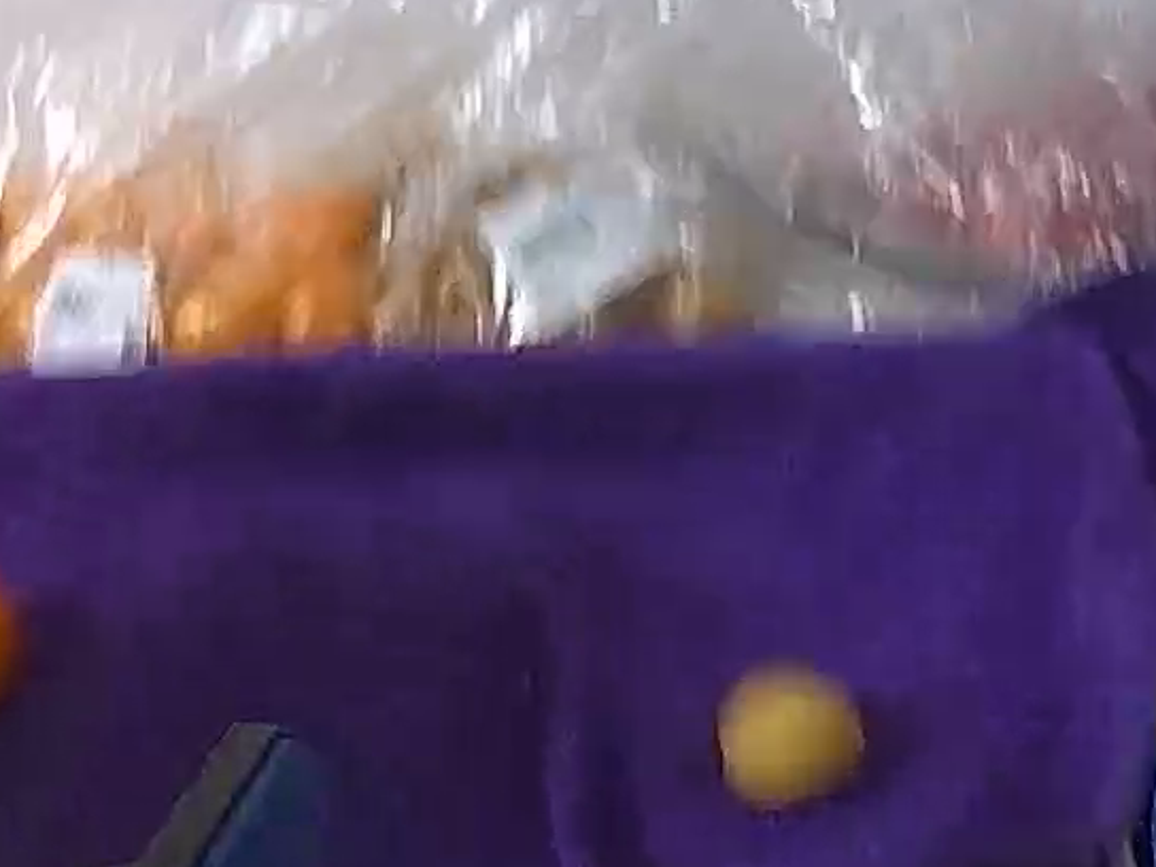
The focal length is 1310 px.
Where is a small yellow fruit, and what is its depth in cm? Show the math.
Location: (789, 736)
Opposite edges: (717, 738), (863, 738)
Apparent size = 863 - 717 = 146 px
Physical size ≈ 2.7 cm
Depth = focal length * physical size / apparent size = 1310 * 2.7 / 146 = 24.2 cm
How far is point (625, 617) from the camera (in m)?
0.278
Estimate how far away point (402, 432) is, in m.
0.315
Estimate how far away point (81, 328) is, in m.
0.369
